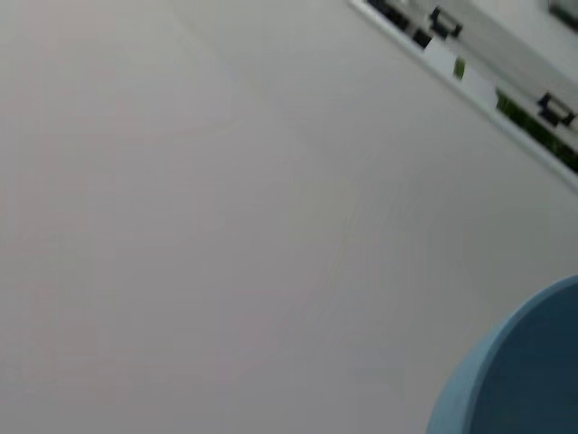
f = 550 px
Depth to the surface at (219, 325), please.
Approx. 558 mm

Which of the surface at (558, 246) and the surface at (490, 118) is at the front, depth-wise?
The surface at (558, 246)

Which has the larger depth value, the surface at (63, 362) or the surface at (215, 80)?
The surface at (215, 80)

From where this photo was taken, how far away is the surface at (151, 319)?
Approx. 538 mm

